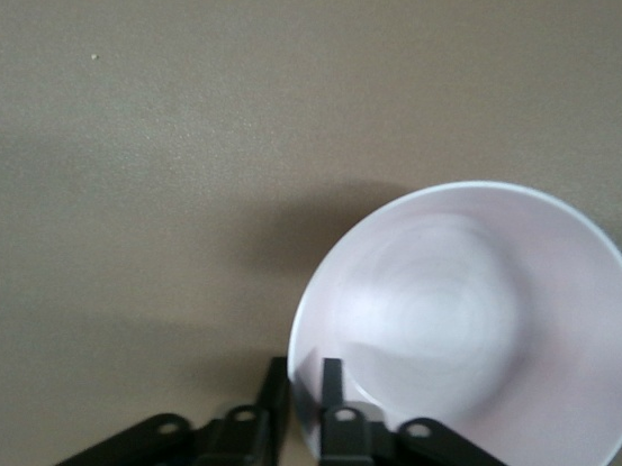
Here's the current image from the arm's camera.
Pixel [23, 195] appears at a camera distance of 6.9 inches.
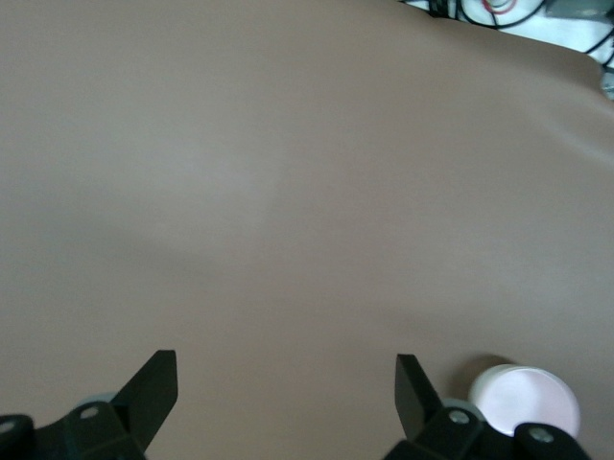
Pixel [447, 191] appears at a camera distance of 20.1 inches.
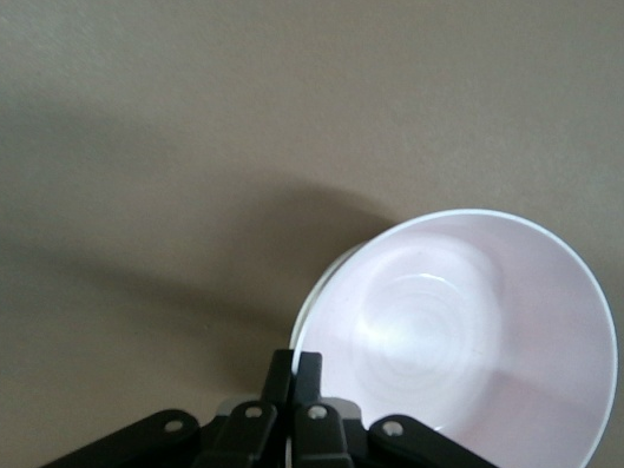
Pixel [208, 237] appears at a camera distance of 8.7 inches.
